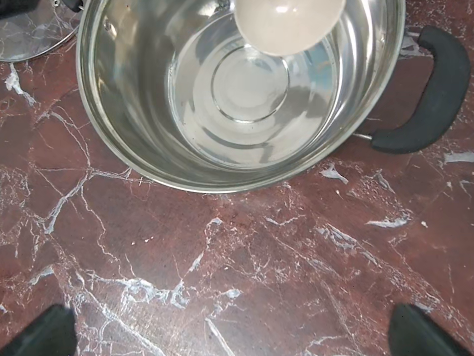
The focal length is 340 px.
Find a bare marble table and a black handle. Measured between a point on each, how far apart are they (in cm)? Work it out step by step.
Bare marble table: at (222, 250), depth ≈ 32.9 cm
Black handle: at (431, 94), depth ≈ 20.5 cm
Gap in the image plane ≈ 18.3 cm
Depth gap = 32.9 - 20.5 = 12.4 cm
Straight-line distance = √(gap in the image plane² + depth gap²) = √(18.3² + 12.4²) = 22.1 cm
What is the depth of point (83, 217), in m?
0.375
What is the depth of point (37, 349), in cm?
7.9
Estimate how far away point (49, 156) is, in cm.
41.0
